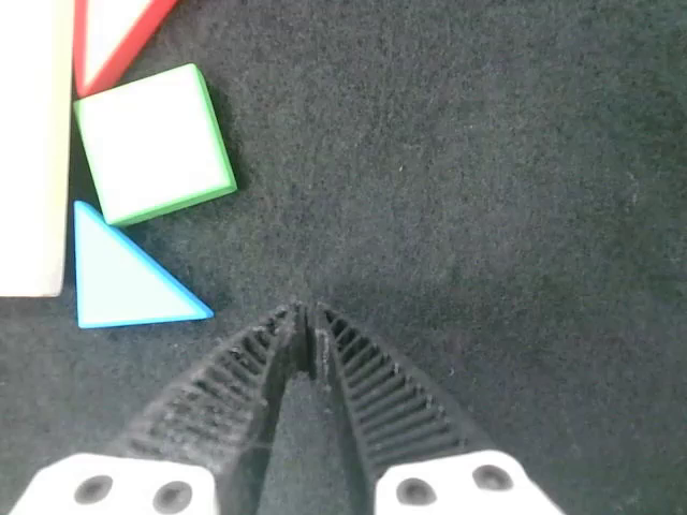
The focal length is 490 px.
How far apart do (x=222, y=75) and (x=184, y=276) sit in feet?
0.188

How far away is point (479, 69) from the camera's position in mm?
136

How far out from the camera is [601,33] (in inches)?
5.35

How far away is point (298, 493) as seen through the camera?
0.440 ft

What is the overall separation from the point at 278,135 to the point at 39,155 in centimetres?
6.5

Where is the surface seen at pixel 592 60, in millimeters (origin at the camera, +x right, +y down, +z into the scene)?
(70, -52, 135)

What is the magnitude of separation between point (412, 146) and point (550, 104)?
0.039m

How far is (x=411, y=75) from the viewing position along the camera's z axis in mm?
136

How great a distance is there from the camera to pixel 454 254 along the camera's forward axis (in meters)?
0.132

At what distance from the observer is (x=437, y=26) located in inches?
5.39

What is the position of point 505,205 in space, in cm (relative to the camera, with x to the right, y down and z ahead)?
(4.6, -1.2, 13.3)

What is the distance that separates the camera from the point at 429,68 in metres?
0.136

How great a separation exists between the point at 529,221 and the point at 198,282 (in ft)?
0.302

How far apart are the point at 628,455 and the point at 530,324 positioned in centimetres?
4.4

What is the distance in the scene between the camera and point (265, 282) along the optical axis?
134mm

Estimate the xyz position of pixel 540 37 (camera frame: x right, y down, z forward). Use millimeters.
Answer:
(56, -59, 136)

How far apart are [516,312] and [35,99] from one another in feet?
0.468

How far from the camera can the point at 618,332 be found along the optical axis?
13.3 cm
